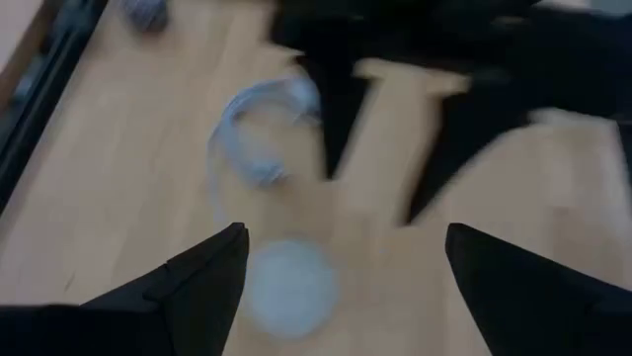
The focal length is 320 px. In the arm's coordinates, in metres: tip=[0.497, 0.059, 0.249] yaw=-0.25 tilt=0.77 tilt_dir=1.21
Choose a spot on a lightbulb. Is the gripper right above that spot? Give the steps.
Lightbulb: at (289, 287)
Where the gripper would land: (304, 294)
Gap right in the image ~ -0.015 m
Gap up in the image ~ 0.007 m
Image right, in the arm's axes = (cos(yaw), sin(yaw)) = (cos(-0.25), sin(-0.25)) = (0.969, -0.247)
Image up, in the arm's axes = (-sin(yaw), cos(yaw)) = (0.247, 0.969)
Move = gap right * image right + gap up * image up = -0.015 * (0.969, -0.247) + 0.007 * (0.247, 0.969) = (-0.013, 0.010) m
New position = tip + move = (0.497, 0.059) + (-0.013, 0.010) = (0.484, 0.069) m
Length of the move = sqrt((-0.013)**2 + 0.010**2) = 0.016 m
Lined up (within 0.02 m)? 0.016 < 0.02, so yes
